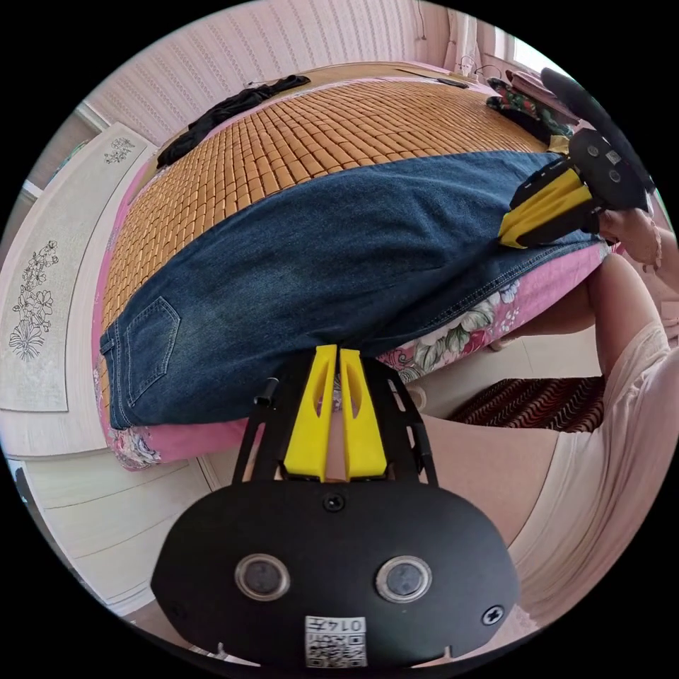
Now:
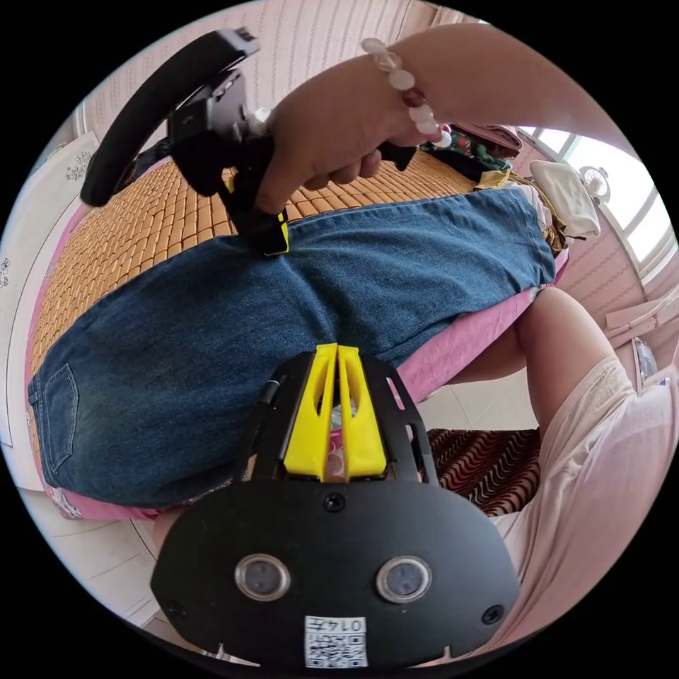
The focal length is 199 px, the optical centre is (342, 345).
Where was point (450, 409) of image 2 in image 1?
[520, 364]
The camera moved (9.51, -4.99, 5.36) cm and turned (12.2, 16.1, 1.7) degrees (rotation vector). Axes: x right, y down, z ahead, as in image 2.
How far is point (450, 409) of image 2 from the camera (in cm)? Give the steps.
In image 1: (520, 364)
Lens distortion: too large to triangulate
Depth by eye ≈ 67.8 cm
